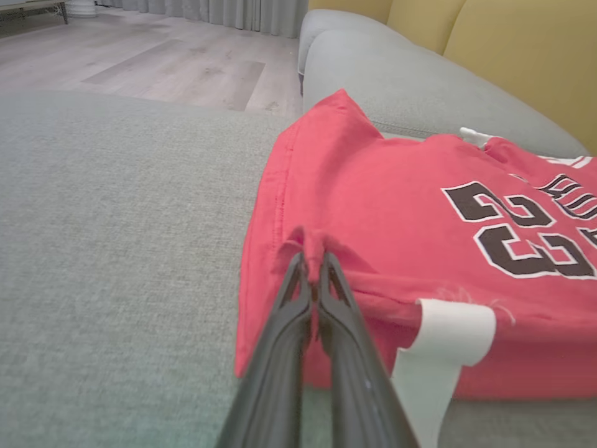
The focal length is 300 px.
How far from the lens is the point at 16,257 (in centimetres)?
14.3

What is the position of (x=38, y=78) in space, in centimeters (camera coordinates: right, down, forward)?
(-110.0, -61.8, 131.3)

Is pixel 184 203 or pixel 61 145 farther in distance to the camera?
pixel 61 145

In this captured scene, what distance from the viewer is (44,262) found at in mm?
142

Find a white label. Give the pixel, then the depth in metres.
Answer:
(443,336), 0.095 metres

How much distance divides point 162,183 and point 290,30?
3341 mm

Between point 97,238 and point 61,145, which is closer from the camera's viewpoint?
point 97,238

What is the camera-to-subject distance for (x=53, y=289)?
0.434 ft

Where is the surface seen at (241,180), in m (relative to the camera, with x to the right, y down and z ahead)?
(-0.039, -0.029, 0.212)

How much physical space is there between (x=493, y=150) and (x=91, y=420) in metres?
0.372

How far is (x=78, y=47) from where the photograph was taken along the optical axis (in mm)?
1752

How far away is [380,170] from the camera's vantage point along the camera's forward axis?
0.789 feet

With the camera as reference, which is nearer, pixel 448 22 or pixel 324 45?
pixel 324 45

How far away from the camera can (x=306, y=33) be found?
5.663 feet

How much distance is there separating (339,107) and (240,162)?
10.5cm

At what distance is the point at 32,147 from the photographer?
0.221 m

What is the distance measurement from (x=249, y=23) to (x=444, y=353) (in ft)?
11.607

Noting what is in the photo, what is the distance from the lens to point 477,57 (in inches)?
44.15
